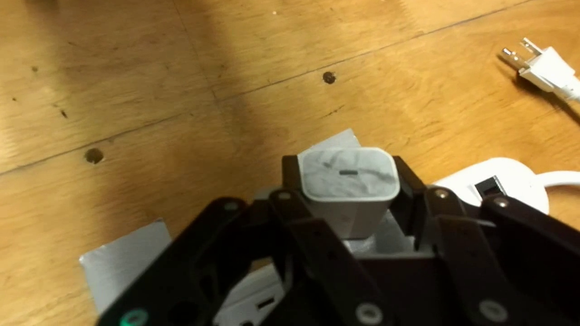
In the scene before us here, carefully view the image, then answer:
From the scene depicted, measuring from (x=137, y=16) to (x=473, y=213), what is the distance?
0.244 metres

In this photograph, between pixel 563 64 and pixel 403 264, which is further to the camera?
pixel 563 64

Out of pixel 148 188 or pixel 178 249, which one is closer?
pixel 178 249

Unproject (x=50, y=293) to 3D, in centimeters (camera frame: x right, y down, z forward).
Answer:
(-12.4, 6.6, 17.1)

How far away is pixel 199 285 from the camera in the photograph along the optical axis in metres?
0.084

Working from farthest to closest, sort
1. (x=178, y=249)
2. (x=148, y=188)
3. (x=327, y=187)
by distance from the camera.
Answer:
(x=148, y=188)
(x=327, y=187)
(x=178, y=249)

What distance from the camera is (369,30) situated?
0.253 meters

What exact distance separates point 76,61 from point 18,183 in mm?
86

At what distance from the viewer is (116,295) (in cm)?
17.4

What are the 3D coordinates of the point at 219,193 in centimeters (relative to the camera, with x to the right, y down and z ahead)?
(-4.3, 1.7, 19.9)

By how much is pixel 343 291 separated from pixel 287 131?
15.2cm

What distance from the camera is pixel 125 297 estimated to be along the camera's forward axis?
0.077 metres

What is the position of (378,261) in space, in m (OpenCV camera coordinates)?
(0.026, 0.029, 0.100)

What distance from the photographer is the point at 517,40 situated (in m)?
0.263

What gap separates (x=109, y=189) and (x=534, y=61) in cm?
29.8

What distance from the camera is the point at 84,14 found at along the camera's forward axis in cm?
23.3

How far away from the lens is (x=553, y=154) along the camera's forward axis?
0.231 m

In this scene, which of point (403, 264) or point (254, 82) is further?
point (254, 82)

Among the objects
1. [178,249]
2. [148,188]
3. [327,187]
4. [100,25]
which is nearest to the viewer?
[178,249]

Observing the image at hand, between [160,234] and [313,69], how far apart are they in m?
0.148

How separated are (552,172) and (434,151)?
0.076 meters

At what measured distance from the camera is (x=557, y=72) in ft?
0.766

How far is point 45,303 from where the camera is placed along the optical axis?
170 mm
